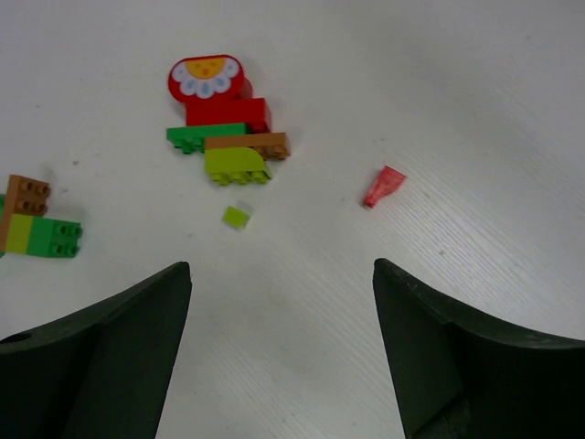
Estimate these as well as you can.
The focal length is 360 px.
Distance of the yellow-green brick at 21,223 relative to the red block at 250,112? A rough figure will do. Spell it out.
Answer: Twenty-one centimetres.
Could you estimate how far the green brick at 53,238 is from the camera? A rough figure will do. Spell it out.
Answer: Twenty-nine centimetres.
What's the depth to the red block at 250,112? A rough figure will do. Spell it out.
Answer: Twenty-eight centimetres.
